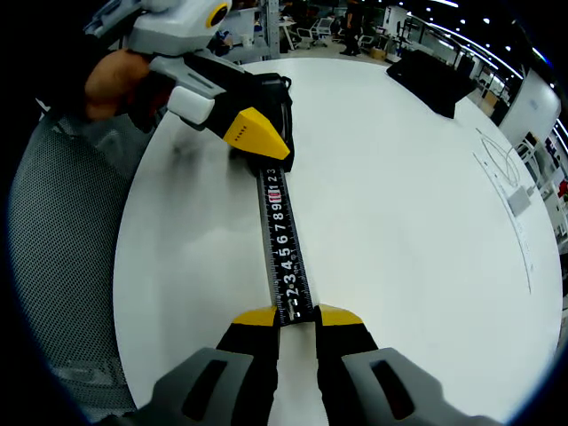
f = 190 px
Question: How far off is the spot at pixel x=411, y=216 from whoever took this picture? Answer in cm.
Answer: About 15.7 cm from the camera.

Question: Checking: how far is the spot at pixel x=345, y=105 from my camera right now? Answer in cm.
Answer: It's about 25.0 cm away.

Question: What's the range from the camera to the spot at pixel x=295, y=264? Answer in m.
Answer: Looks like 0.122 m.

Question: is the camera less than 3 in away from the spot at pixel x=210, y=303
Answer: No

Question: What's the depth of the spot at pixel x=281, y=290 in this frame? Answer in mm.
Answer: Approximately 114 mm.

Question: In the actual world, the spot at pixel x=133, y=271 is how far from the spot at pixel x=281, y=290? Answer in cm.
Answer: Best guess: 15.1 cm.

